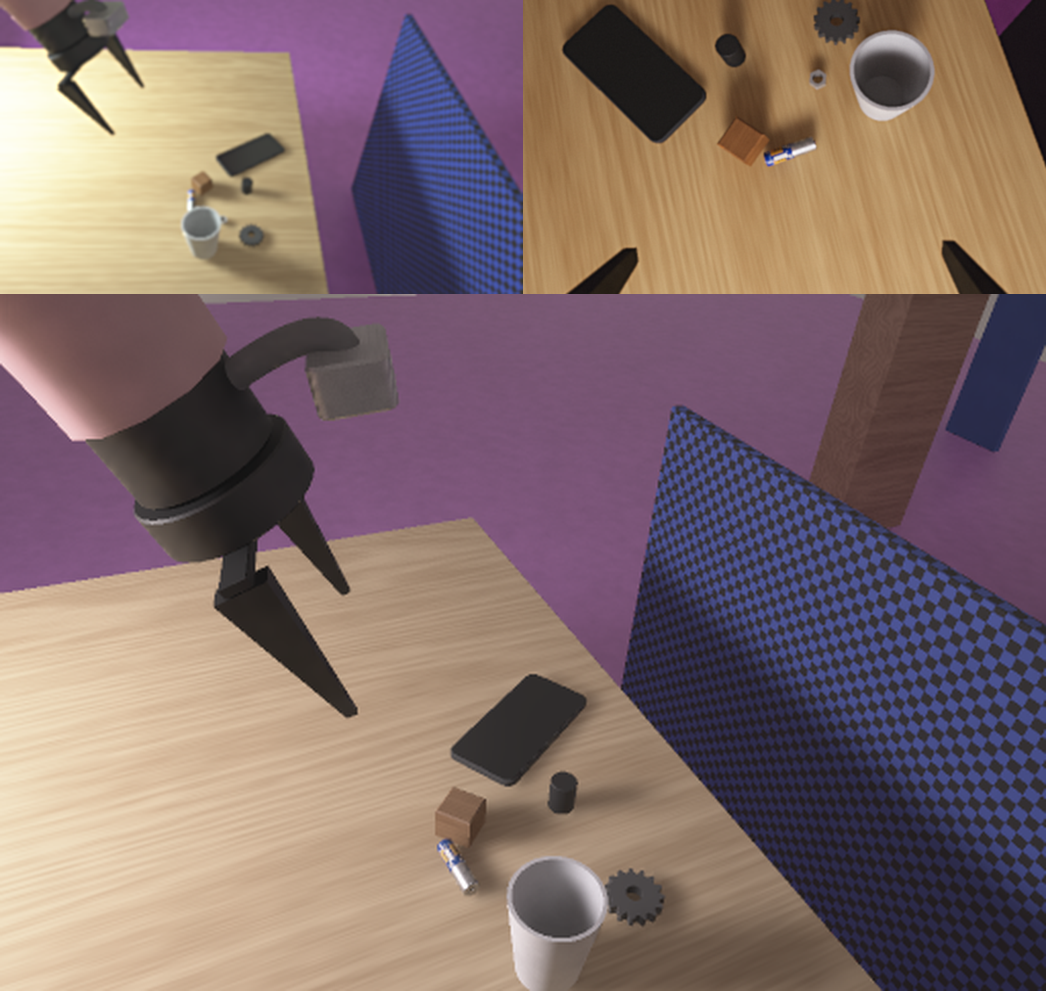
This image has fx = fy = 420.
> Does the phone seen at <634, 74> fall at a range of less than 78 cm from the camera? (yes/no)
yes
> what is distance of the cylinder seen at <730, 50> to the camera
around 40 cm
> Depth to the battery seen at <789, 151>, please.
around 40 cm
